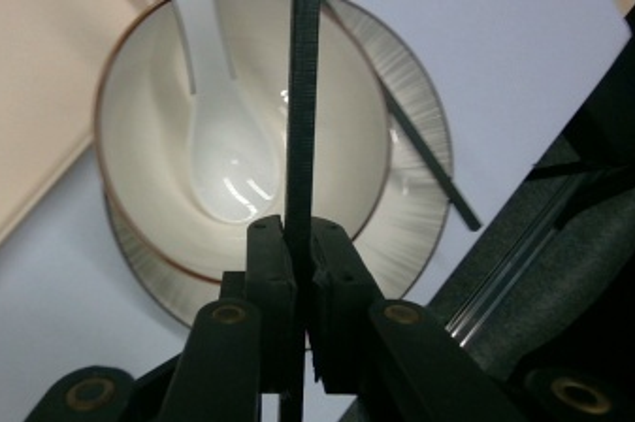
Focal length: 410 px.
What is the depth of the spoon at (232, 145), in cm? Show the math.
Real size: about 8.7 cm
Edges: (221, 30), (240, 221)
Size in pixels = sqrt((240 - 221)^2 + (221 - 30)^2) = 192 px
Depth = focal length * real size / size in pixels = 410 * 8.7 / 192 = 18.6 cm
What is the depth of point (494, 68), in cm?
26.0
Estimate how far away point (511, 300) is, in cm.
109.8
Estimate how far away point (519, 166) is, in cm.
27.1
